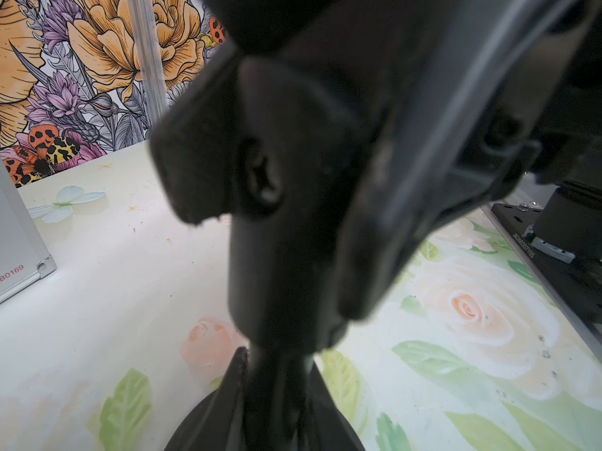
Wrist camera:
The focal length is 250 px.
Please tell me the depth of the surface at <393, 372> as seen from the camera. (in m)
0.190 m.
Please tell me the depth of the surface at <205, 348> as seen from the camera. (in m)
0.188 m.
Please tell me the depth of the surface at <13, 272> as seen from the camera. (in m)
0.196 m.
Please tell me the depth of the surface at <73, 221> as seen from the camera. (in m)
0.303 m.
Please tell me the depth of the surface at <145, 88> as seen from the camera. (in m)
0.620 m.
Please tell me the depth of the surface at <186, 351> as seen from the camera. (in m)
0.184 m.
